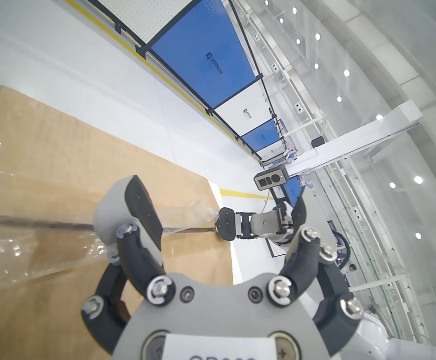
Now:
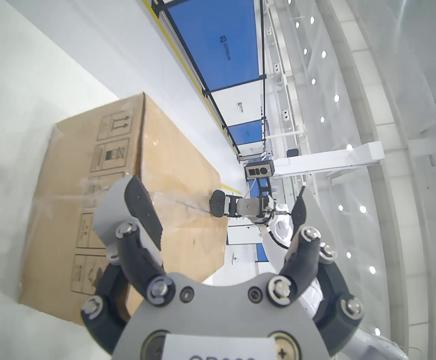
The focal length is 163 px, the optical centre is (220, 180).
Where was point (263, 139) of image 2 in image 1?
[281, 137]
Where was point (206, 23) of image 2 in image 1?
[189, 47]
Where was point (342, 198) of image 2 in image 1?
[391, 174]
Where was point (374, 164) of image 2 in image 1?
[413, 126]
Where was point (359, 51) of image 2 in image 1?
[352, 19]
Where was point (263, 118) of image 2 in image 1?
[275, 117]
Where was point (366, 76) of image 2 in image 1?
[370, 40]
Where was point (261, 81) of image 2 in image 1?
[259, 82]
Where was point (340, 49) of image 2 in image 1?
[332, 24]
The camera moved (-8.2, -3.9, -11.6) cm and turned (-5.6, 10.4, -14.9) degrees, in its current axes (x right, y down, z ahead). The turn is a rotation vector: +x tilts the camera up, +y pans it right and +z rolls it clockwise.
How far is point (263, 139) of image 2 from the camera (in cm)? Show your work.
Match in image 1: (281, 137)
Lens distortion: small
Without the rotation = (281, 137) rotated by (5.6, -10.4, 14.9) degrees = (261, 136)
Parallax in y = 136 - 139 = -3 px, too small to triangulate
Depth by eye ≈ 446.9 cm
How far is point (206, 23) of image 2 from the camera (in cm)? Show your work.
Match in image 1: (189, 47)
Lens distortion: too large to triangulate
Depth by eye ≈ 177.6 cm
